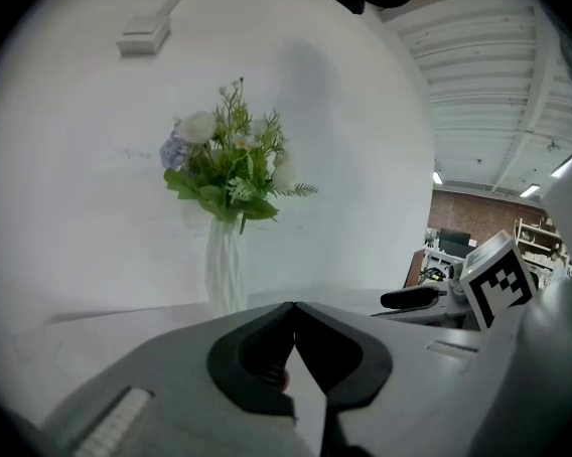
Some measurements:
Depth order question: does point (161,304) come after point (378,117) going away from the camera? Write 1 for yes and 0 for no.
0
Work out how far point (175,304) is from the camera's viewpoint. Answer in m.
Approximately 0.277 meters.
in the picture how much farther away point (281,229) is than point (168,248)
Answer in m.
Approximately 0.116 meters.
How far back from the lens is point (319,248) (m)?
Approximately 0.450 meters.
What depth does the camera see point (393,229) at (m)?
Approximately 0.702 meters.
